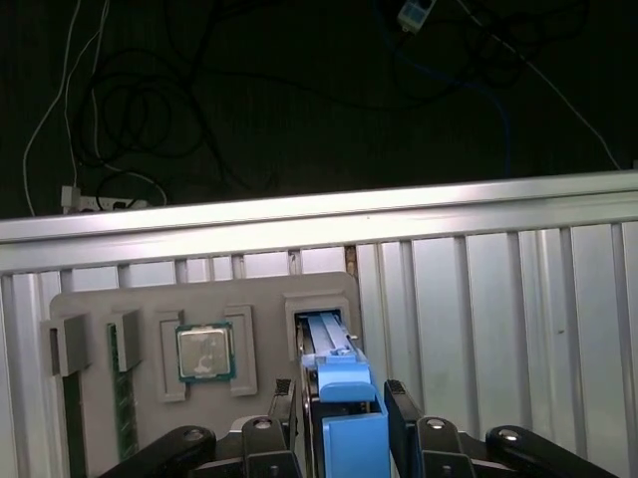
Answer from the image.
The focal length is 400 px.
depth to the spot at (226,375)	0.257 m.
viewer distance to the spot at (113,135)	1.100 m.
estimated depth of the spot at (120,391)	0.245 m.
